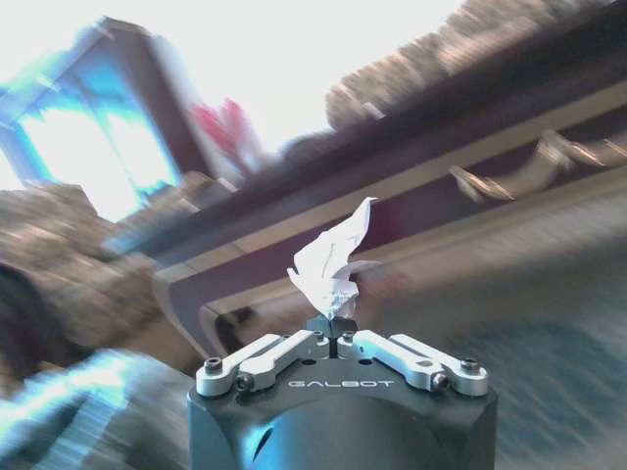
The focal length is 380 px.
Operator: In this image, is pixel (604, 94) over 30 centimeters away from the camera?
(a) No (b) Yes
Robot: b
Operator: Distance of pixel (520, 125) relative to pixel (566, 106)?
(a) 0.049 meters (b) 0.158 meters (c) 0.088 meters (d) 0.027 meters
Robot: a
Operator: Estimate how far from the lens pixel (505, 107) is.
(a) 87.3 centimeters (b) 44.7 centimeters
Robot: b
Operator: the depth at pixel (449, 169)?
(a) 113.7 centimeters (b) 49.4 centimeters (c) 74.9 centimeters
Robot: b
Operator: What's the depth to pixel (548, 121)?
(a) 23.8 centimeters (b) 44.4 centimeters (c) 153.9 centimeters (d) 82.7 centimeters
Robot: b
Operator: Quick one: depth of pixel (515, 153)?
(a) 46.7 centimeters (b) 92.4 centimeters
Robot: a
